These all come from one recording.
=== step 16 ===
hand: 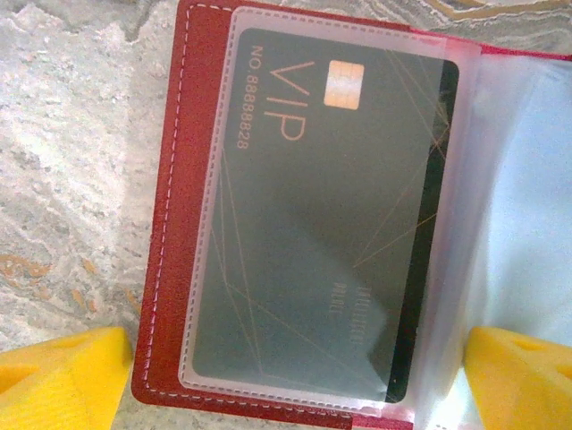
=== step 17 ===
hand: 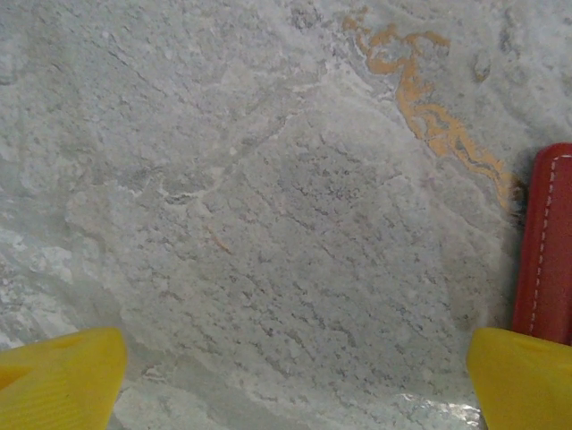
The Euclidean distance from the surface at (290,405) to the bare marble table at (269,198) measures 6.2 centimetres.
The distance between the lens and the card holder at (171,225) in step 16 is 8.7 centimetres.
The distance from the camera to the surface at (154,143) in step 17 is 9.9 centimetres.
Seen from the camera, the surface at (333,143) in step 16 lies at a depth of 8.5 centimetres.
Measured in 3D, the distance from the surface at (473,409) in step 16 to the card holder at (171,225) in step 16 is 9.4 centimetres.
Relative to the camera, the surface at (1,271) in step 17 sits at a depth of 10.8 centimetres.
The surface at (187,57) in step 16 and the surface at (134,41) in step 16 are 2.0 centimetres apart.
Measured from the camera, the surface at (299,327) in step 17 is 10.1 centimetres away.
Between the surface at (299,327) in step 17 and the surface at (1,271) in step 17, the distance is 9.3 centimetres.
